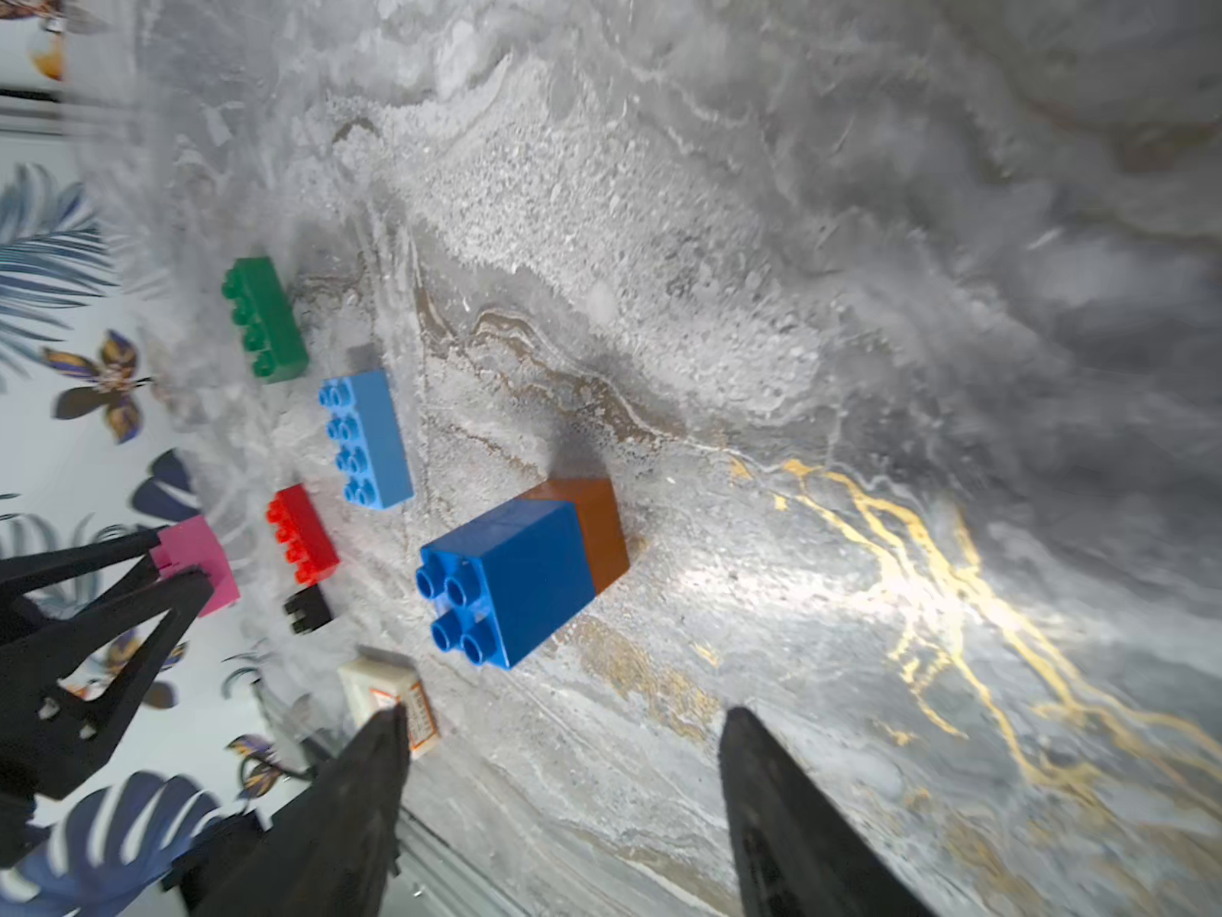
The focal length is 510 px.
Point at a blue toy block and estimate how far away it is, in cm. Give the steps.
Pixel: (355, 399)
Endpoints: (340, 448), (400, 433)
Span in pixels = sqrt((400 - 340)^2 + (448 - 433)^2) = 62 px
Actual span ≈ 3.1 cm
Depth = focal length * actual span / span in pixels = 510 * 3.1 / 62 = 25.5 cm
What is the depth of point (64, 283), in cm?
61.3
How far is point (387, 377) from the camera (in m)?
0.25
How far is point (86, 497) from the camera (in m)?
0.62
